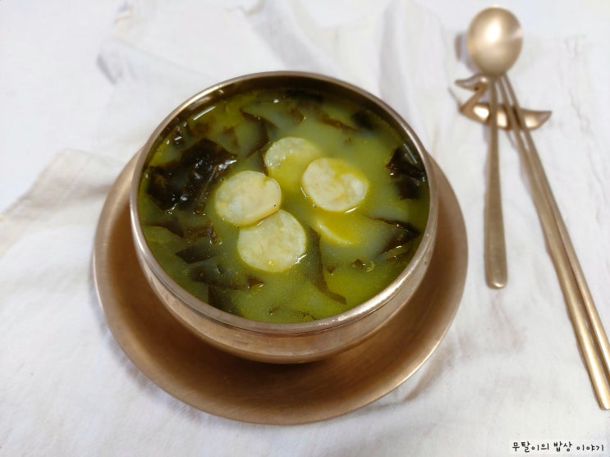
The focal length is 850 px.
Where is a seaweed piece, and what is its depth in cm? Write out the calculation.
Location: (189, 175)
Endpoints: (151, 198), (227, 151)
Apparent span = √((227 − 151)² + (198 − 151)²) = 89 px
Physical span ≈ 4.5 cm
Depth = focal length × physical span ÷ apparent span = 850 × 4.5 ÷ 89 = 43.0 cm
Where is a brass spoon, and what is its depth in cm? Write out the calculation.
Location: (493, 64)
Endpoints: (493, 7), (496, 288)
Apparent span = √((496 − 493)² + (288 − 7)²) = 281 px
Physical span ≈ 17.9 cm
Depth = focal length × physical span ÷ apparent span = 850 × 17.9 ÷ 281 = 54.1 cm
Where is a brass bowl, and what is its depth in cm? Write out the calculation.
Location: (300, 332)
Endpoints: (270, 362), (314, 74)
Apparent span = √((314 − 270)² + (362 − 74)²) = 291 px
Physical span ≈ 13.2 cm
Depth = focal length × physical span ÷ apparent span = 850 × 13.2 ÷ 291 = 38.6 cm
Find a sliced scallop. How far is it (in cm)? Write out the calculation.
Location: (272, 243)
Endpoints: (239, 253), (305, 233)
Apparent span = √((305 − 239)² + (253 − 233)²) = 69 px
Physical span ≈ 3.3 cm
Depth = focal length × physical span ÷ apparent span = 850 × 3.3 ÷ 69 = 40.7 cm
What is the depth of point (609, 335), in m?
0.450
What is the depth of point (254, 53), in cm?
54.8
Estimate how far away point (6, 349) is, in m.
0.425
